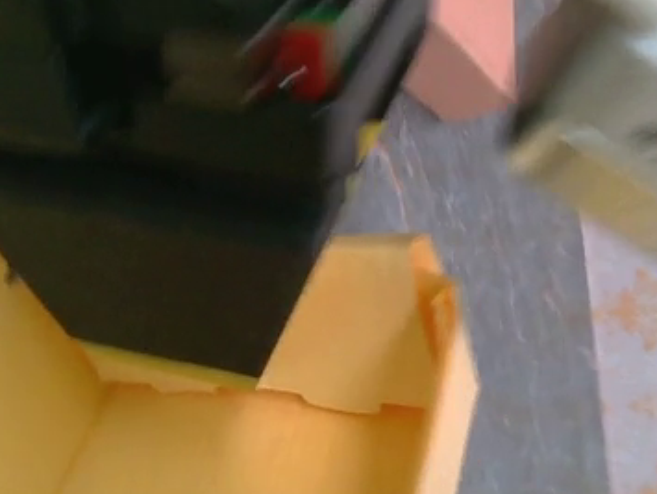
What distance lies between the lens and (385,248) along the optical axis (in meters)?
0.135

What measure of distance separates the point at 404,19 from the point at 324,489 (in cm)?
10.0

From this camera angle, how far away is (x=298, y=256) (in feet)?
0.329

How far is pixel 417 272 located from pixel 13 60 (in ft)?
0.265

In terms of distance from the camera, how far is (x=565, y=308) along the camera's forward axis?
0.489m

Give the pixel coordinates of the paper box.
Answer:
[230,478]

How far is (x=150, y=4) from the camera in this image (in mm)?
71

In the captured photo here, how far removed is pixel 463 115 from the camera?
372 mm

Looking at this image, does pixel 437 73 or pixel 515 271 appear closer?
pixel 437 73

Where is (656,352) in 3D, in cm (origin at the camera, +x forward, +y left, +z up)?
(50.7, -23.8, -7.6)

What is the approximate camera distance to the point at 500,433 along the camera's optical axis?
1.244 feet

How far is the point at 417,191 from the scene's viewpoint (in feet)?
1.149

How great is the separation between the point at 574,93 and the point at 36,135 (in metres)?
0.062

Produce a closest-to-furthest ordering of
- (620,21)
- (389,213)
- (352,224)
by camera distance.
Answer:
(620,21) < (352,224) < (389,213)

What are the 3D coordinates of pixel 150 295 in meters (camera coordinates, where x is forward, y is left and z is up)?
(0.116, 0.028, -0.008)

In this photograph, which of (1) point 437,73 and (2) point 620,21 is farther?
(1) point 437,73

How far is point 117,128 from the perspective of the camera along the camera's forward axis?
3.29 inches

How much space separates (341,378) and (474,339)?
8.86 inches
